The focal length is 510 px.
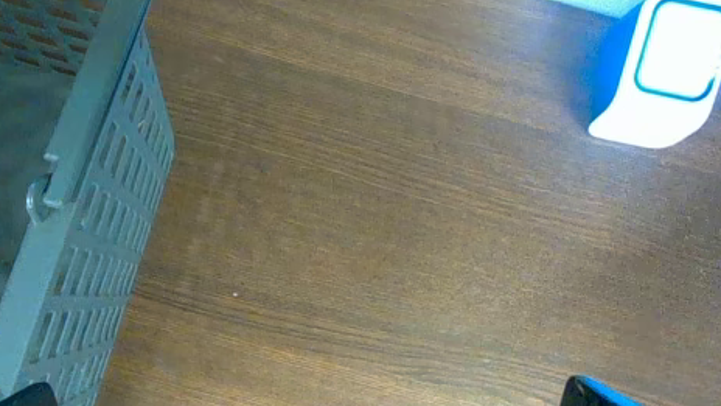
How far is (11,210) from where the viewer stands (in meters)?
0.445

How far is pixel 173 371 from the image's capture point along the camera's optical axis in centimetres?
44.6

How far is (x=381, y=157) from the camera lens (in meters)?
0.521

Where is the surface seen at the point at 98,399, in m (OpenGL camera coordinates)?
(-0.240, -0.179, -0.432)

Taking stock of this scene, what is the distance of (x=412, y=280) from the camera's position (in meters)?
0.498

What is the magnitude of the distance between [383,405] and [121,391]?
24.2 cm

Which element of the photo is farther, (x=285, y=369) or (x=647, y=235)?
(x=647, y=235)

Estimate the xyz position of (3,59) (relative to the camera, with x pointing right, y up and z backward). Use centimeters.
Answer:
(-34.8, 14.0, -46.7)

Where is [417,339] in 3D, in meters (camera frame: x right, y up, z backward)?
(0.053, -0.132, -0.485)

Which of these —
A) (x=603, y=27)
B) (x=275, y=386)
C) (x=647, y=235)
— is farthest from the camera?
(x=603, y=27)

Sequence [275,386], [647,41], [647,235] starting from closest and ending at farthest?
[275,386]
[647,41]
[647,235]

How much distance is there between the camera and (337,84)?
1.746ft

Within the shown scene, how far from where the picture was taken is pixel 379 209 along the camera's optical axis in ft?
1.670

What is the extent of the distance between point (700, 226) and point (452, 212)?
0.263 m

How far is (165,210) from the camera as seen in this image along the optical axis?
0.477m

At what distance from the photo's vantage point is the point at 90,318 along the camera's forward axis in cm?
32.7

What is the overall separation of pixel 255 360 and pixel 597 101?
434 mm

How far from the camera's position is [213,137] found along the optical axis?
501 millimetres

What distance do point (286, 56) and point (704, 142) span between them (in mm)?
456

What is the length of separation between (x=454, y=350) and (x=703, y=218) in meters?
0.302

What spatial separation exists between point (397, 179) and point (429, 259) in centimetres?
8.6

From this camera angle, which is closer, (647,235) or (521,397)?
(521,397)
